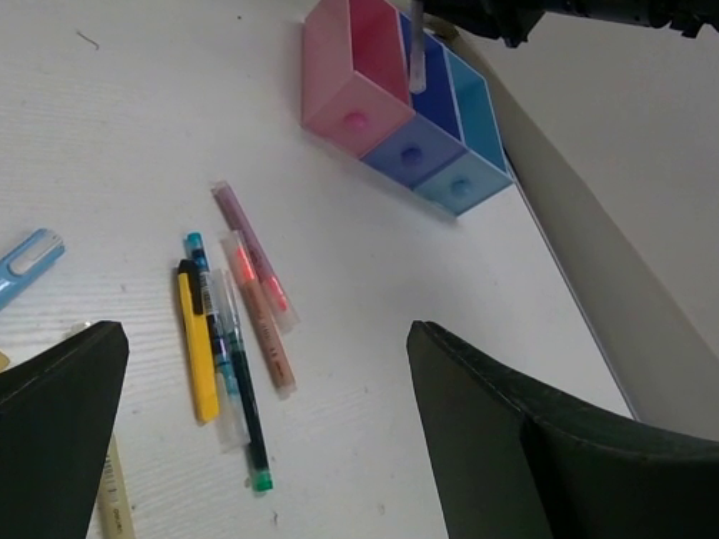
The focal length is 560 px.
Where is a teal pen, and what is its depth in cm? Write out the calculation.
Pixel: (233, 433)
Edge pixels: (194, 233), (237, 448)
Span in the image = √((237 − 194)² + (448 − 233)²) = 219 px
Physical span ≈ 14.1 cm
Depth = focal length × physical span ÷ span in the image = 560 × 14.1 ÷ 219 = 36.1 cm
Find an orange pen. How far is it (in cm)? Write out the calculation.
Pixel: (243, 270)
Edge pixels: (229, 233), (288, 392)
Span in the image = √((288 − 229)² + (392 − 233)²) = 170 px
Physical span ≈ 12.0 cm
Depth = focal length × physical span ÷ span in the image = 560 × 12.0 ÷ 170 = 39.5 cm
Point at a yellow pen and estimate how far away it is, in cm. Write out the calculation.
Pixel: (189, 276)
Edge pixels: (186, 259), (209, 420)
Span in the image = √((209 − 186)² + (420 − 259)²) = 163 px
Physical span ≈ 10.2 cm
Depth = focal length × physical span ÷ span in the image = 560 × 10.2 ÷ 163 = 35.0 cm
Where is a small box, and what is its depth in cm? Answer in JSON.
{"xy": [373, 99], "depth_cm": 49.0}
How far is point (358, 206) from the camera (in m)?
0.52
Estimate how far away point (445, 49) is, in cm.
62.4
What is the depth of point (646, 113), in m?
0.71
